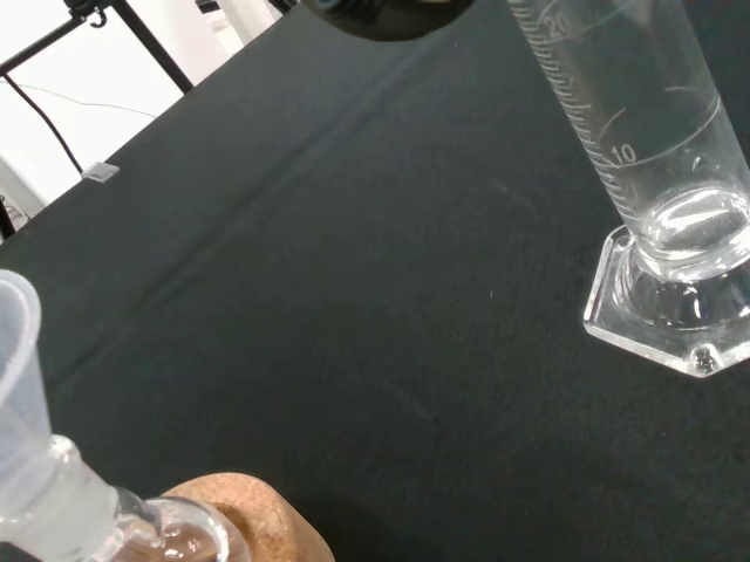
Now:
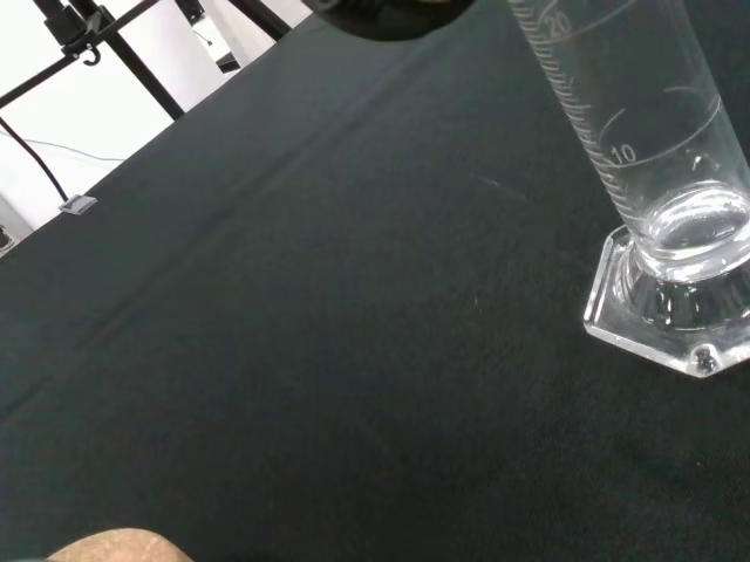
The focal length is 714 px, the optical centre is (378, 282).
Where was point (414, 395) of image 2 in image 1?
[442, 370]
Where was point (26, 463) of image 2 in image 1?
[98, 416]
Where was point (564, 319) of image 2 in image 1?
[566, 318]
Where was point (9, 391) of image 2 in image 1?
[67, 352]
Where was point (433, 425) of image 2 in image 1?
[459, 396]
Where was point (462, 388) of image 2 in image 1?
[482, 366]
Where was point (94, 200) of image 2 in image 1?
[116, 169]
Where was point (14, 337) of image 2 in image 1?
[60, 301]
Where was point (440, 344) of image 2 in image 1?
[461, 329]
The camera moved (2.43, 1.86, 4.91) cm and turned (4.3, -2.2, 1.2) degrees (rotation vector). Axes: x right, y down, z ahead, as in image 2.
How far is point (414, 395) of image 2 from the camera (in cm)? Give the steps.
Match in image 1: (442, 370)
Lens distortion: small
With the camera's turn undone = (442, 370) rotated by (-4.3, 2.2, -1.2) degrees = (473, 424)
Disparity in x = 473 - 414 = 59 px
Pixels from centre = 473 - 378 = 95 px
Depth = (focal length · move right - pixels from centre · move ahead) / disparity = (714 · 2.43 - 95 · 4.91) / 59 = (1735.02 - 466.45) / 59 = 1268.57 / 59 = 21.5 cm
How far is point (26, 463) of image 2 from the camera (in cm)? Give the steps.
Match in image 1: (98, 416)
Lens distortion: small
With the camera's turn undone = (98, 416) rotated by (-4.3, 2.2, -1.2) degrees = (128, 476)
Disparity in x = 128 - 26 = 102 px
Pixels from centre = 128 - 378 = -250 px
Depth = (focal length · move right - pixels from centre · move ahead) / disparity = (714 · 2.43 - (-250) · 4.91) / 102 = (1735.02 - (-1227.5)) / 102 = 2962.52 / 102 = 29.0 cm
